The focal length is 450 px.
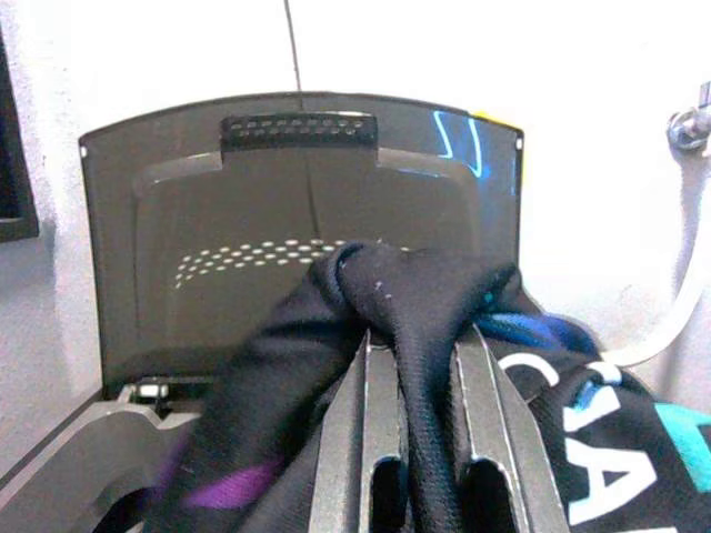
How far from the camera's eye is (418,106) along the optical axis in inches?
15.36

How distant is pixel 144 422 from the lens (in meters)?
0.44

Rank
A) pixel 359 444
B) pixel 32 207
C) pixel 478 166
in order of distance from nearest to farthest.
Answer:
pixel 359 444 < pixel 478 166 < pixel 32 207

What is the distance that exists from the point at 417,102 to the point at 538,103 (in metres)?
0.22

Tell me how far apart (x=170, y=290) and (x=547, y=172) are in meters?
0.45

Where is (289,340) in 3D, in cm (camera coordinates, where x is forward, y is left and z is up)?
(11.2, 1.7, -1.8)

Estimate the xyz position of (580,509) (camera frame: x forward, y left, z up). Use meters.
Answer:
(0.083, -0.041, -0.045)

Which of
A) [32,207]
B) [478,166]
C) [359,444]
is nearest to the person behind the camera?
[359,444]

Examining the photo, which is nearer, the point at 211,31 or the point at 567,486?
the point at 567,486

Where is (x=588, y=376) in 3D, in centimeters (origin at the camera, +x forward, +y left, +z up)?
(9.9, -5.0, -2.4)

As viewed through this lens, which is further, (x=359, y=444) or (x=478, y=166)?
(x=478, y=166)

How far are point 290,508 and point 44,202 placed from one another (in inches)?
23.34

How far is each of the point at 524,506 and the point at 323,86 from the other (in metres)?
0.53

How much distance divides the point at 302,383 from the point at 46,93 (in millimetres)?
589

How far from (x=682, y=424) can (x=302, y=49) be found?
52.1 cm

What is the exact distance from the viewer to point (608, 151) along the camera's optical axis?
21.62 inches

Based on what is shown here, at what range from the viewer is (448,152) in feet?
1.33

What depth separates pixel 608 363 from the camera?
10.4cm

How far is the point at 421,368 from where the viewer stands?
79mm

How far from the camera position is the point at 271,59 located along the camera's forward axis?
20.39 inches

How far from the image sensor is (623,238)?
0.57 m

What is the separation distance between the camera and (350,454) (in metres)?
0.07
